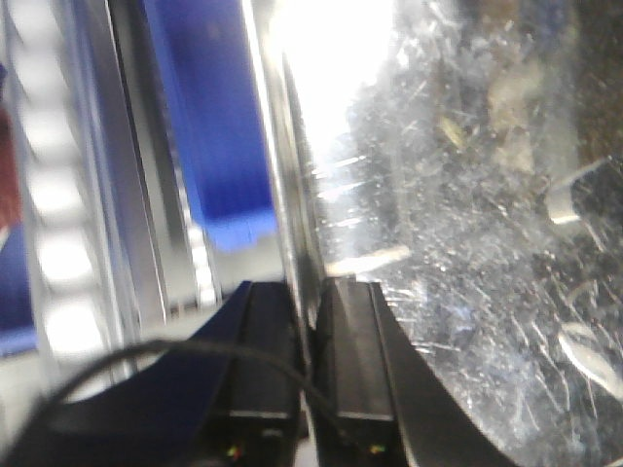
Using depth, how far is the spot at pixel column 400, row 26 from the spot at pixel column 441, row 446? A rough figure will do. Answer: Around 6 inches.
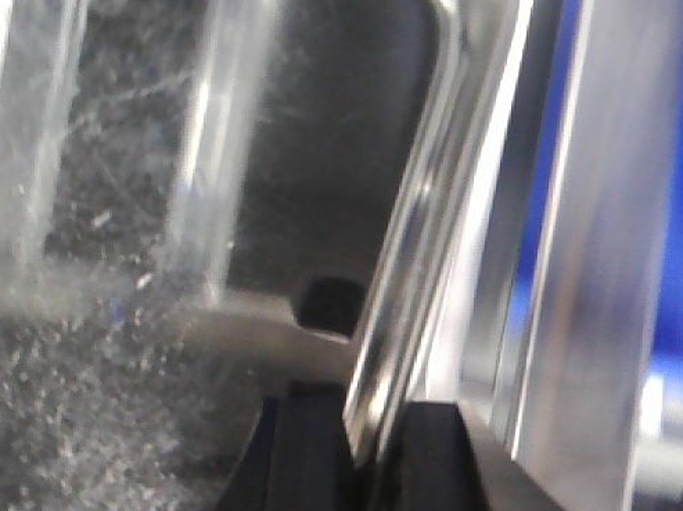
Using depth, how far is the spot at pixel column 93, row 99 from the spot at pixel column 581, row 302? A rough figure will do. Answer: Around 6 inches.
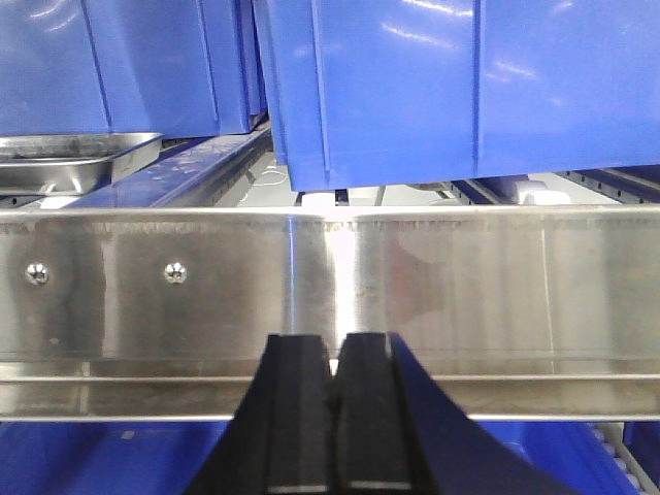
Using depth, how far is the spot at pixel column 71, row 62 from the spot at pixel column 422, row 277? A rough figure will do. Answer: Around 16 inches.
